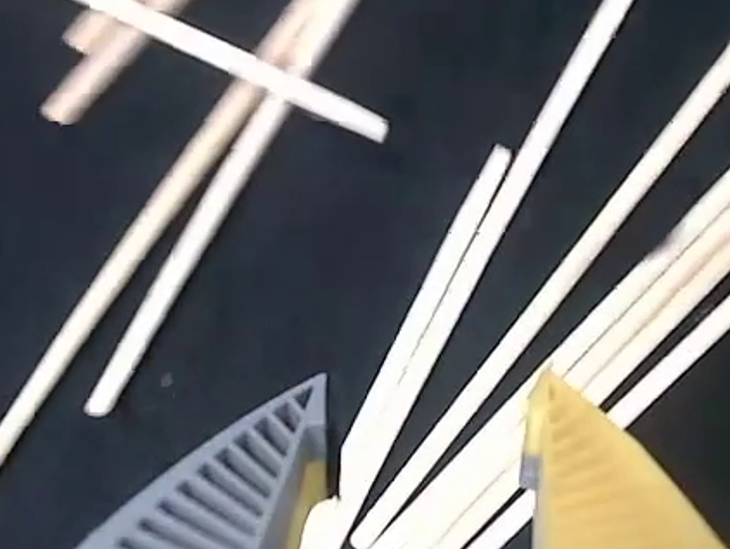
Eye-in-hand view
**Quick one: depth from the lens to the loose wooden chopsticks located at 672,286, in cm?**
Approximately 19 cm.

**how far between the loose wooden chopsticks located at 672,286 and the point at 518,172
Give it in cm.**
Approximately 5 cm.

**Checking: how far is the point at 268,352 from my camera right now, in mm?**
Approximately 206 mm.

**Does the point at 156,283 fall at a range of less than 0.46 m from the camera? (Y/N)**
Y.

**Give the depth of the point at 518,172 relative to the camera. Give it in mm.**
Approximately 191 mm.

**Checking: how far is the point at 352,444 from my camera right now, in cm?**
Approximately 20 cm.

